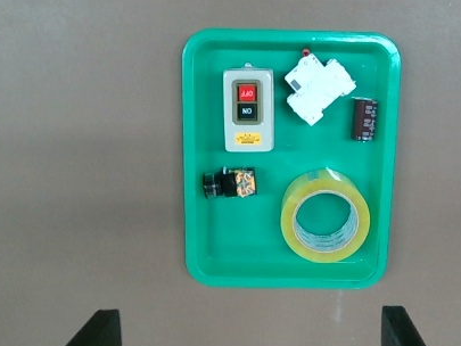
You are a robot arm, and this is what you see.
50 centimetres wide hole, the green tray pass or not
Write 1 for yes and 0 for no.
Answer: 1
Tell me how wide the tape seen at column 317, row 247 is. Round it. Don't use digits.
Answer: Eleven centimetres.
